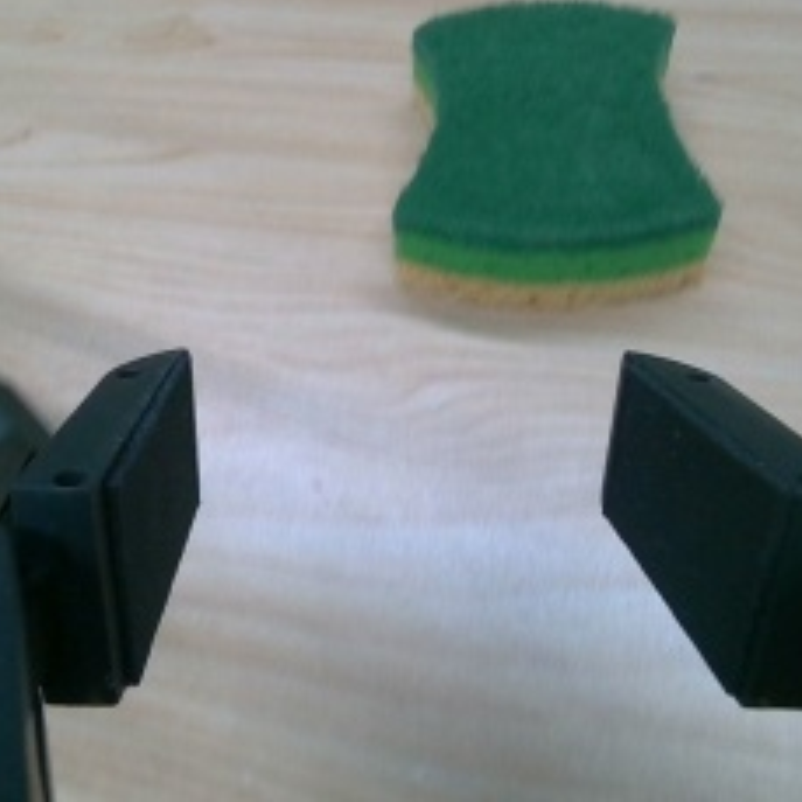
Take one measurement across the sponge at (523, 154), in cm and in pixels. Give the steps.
Physical span: about 6.3 cm
Endpoints: (425, 154), (684, 154)
Span in pixels = 684 - 425 = 259 px
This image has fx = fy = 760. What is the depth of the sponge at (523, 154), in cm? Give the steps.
Distance = focal length * physical span / span in pixels = 760 * 6.3 / 259 = 18.5 cm
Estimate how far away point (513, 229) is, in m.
0.179
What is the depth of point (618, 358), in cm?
18.6
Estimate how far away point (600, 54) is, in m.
0.210
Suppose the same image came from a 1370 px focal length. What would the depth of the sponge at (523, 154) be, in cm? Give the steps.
Distance = focal length * physical span / span in pixels = 1370 * 6.3 / 259 = 33.3 cm
